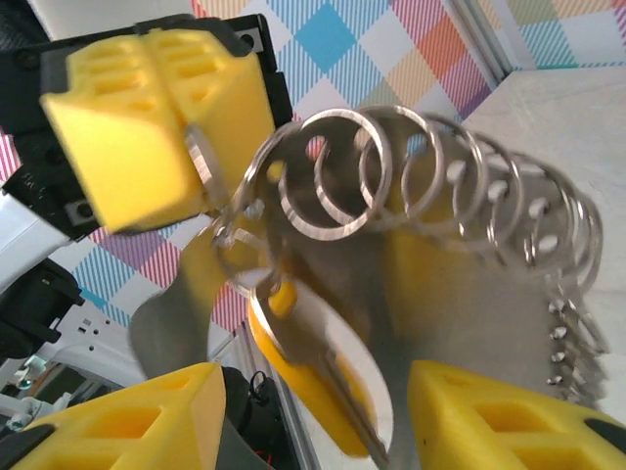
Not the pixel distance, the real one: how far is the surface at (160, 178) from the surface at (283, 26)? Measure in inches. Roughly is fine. roughly 27 inches
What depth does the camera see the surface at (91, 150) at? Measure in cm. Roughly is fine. I'd estimate 8 centimeters.
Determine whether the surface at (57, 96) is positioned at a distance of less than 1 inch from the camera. Nope.
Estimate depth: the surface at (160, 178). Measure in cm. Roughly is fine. Roughly 8 centimeters.
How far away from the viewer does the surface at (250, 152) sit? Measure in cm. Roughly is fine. 9 centimeters from the camera.
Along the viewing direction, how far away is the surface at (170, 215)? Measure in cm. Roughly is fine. The camera is 9 centimeters from the surface at (170, 215).
